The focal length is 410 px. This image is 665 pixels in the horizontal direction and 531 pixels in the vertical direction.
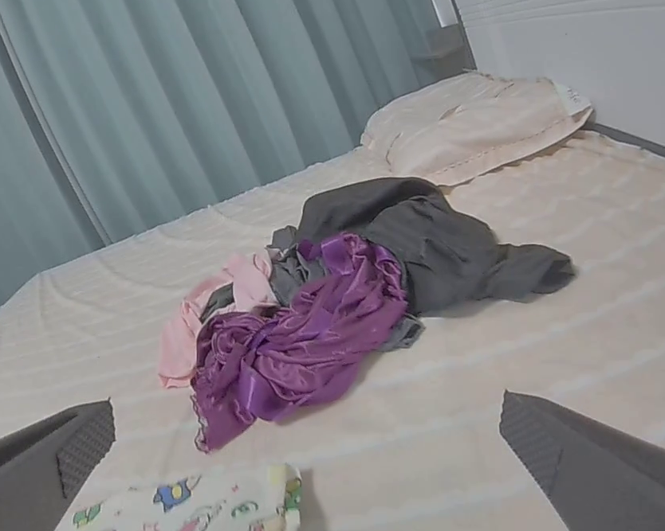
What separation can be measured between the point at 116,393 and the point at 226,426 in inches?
10.61

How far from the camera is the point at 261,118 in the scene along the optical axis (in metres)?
1.556

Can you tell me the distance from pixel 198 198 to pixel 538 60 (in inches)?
54.85

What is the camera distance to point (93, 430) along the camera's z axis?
84 millimetres

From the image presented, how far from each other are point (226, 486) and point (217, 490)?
1.0 centimetres

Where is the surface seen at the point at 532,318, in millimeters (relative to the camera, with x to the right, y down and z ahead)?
(221, 62, 441)

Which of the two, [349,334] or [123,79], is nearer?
[349,334]

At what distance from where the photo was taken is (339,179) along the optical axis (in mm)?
1101

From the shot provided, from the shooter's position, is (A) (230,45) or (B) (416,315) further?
(A) (230,45)

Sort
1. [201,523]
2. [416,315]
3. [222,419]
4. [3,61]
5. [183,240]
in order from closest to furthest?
[201,523] → [222,419] → [416,315] → [183,240] → [3,61]

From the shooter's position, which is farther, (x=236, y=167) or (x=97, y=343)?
(x=236, y=167)

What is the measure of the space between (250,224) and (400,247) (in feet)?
2.006

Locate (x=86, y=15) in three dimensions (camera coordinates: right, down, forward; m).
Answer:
(-1.004, -1.001, 1.314)

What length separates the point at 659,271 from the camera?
0.402 m

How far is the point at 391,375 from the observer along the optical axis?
0.455 m

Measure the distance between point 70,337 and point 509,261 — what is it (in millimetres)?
924

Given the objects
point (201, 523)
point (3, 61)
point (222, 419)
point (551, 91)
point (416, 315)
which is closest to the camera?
point (201, 523)

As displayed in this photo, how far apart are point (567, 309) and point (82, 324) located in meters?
0.983

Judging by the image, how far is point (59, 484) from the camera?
6.8 cm

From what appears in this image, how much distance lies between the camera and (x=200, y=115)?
1.541 m

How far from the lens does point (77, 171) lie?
1633 millimetres

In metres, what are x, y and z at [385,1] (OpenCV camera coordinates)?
(0.228, -1.028, 1.420)

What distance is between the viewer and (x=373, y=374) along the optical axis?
1.530 feet
